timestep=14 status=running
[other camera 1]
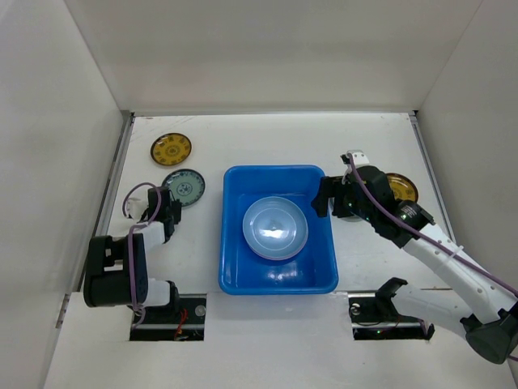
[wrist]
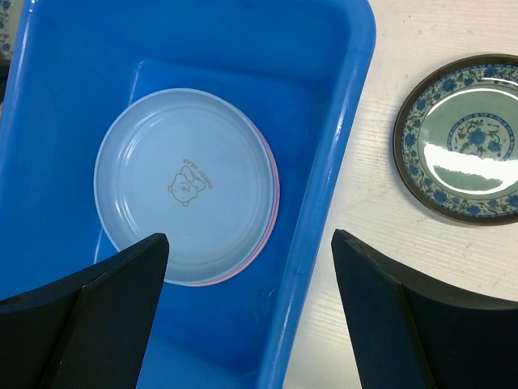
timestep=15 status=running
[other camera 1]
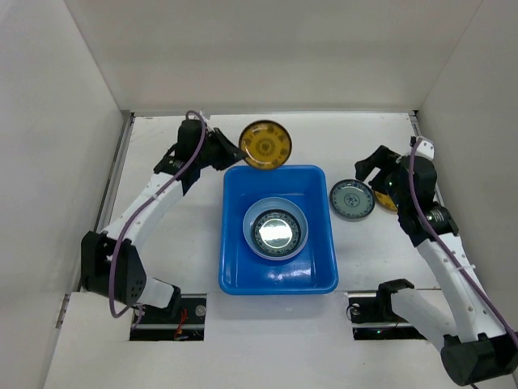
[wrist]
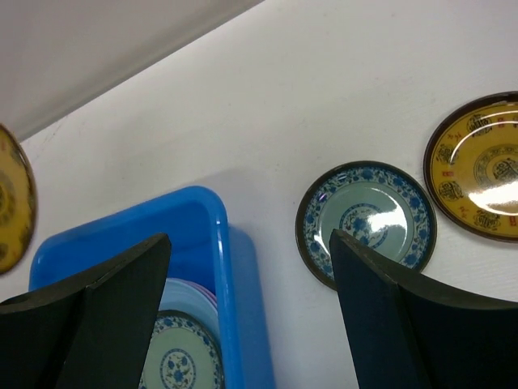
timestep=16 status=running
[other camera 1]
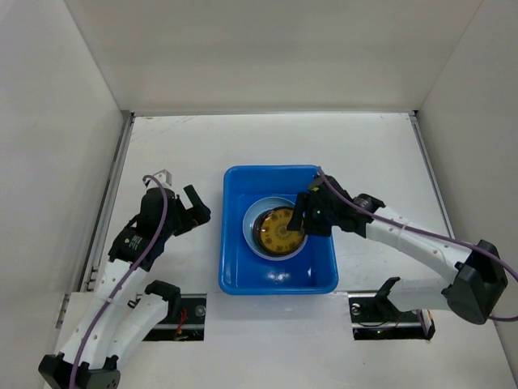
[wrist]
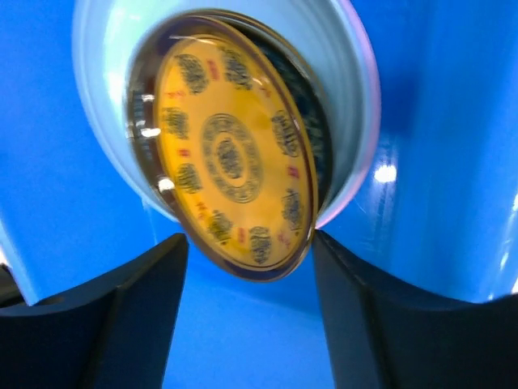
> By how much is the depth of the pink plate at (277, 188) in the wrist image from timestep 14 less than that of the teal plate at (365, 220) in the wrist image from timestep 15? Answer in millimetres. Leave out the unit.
52
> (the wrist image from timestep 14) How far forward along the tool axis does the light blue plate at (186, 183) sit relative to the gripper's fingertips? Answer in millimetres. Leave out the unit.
150
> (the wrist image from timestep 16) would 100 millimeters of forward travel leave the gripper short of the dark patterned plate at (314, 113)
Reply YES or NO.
NO
